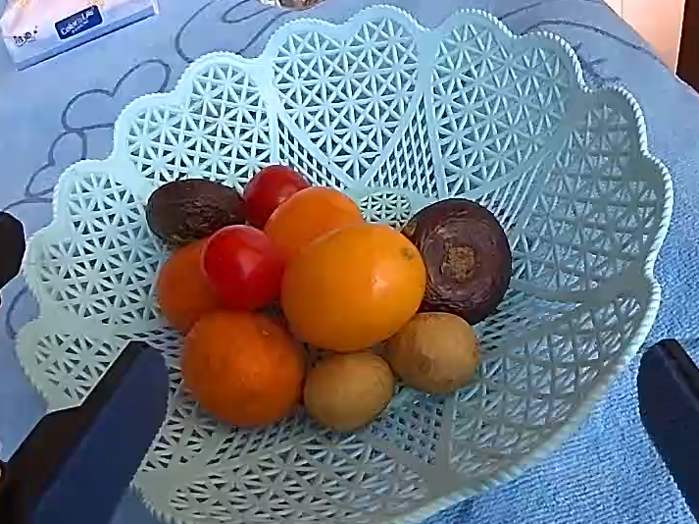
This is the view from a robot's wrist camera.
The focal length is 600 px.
(1) How long would a straight line from the large orange fruit at (357, 284) to the basket at (390, 111) be?
Solution: 112 mm.
(2) Which is closer to where the photo was taken from, the basket at (390, 111) or the large orange fruit at (357, 284)?
Solution: The large orange fruit.
(3) How wide is the small red tomato at (243, 266), for grasping purposes?
Solution: 23 mm.
